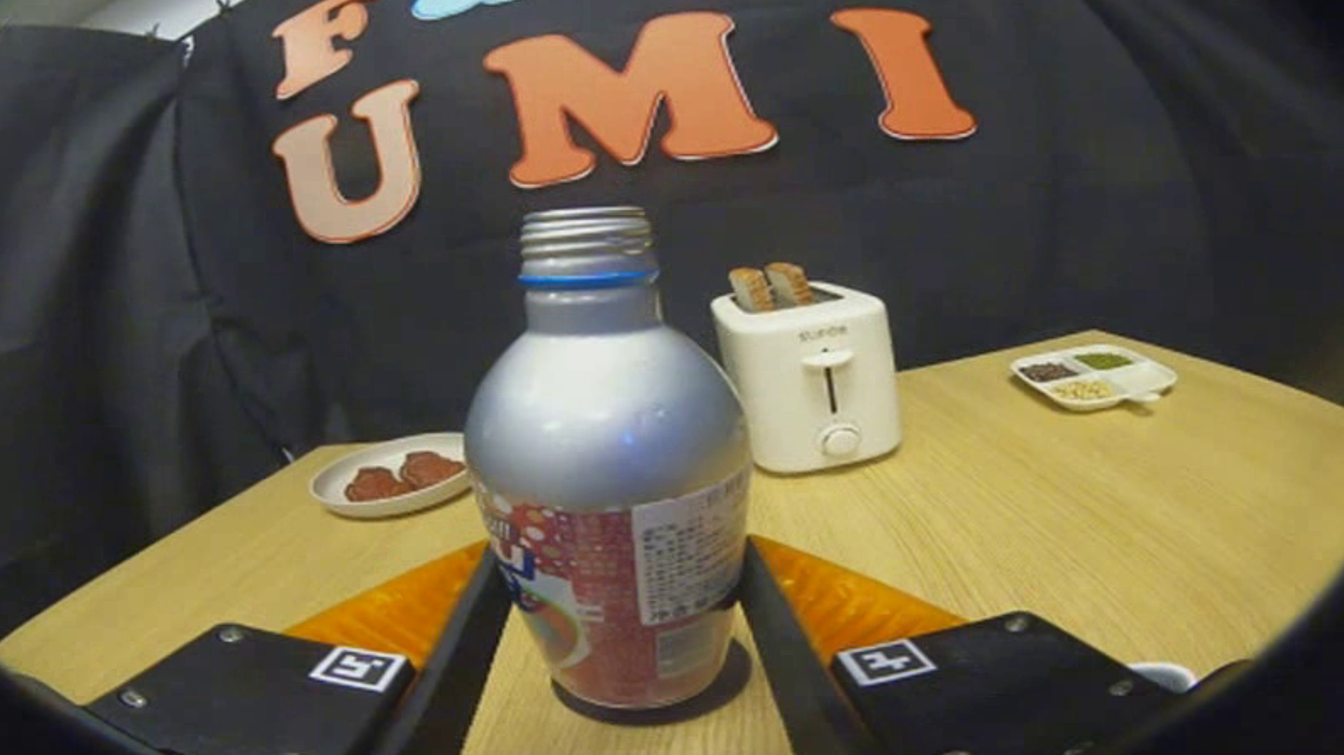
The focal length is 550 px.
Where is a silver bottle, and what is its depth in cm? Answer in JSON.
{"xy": [608, 468], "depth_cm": 10.4}
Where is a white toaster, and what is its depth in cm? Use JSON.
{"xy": [813, 380], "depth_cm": 43.2}
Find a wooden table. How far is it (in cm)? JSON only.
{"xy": [1030, 517], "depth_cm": 27.7}
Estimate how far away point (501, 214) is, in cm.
85.5
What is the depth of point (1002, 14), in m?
0.555
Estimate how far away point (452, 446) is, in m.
0.698
